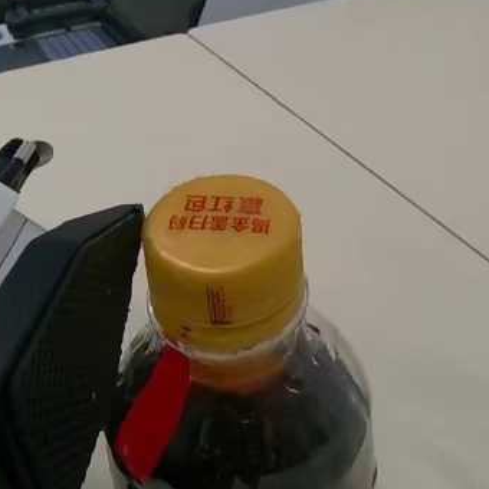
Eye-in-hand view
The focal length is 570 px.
> narrower than 10 mm, the yellow cap seen at <223, 233>? Format: JSON
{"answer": false}
> If I'm looking through this camera, how far away is the yellow cap seen at <223, 233>, in millimeters? Format: JSON
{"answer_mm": 93}
> how far is it the yellow cap seen at <223, 233> to the bottle seen at <240, 412>
[millimeters] Format: JSON
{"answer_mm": 37}
